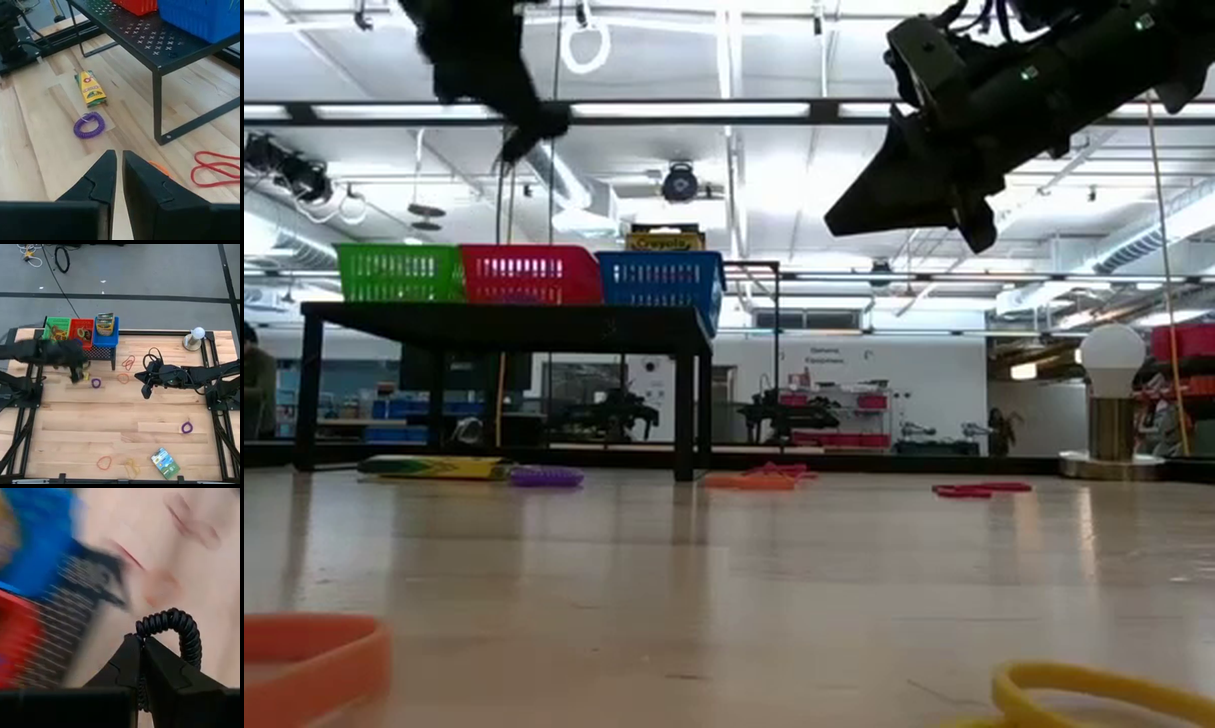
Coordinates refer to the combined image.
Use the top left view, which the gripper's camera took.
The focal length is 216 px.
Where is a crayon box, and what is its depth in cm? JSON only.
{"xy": [89, 89], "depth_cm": 40.3}
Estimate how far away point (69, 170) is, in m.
0.311
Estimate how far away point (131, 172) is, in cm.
8.1
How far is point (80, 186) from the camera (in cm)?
6.8
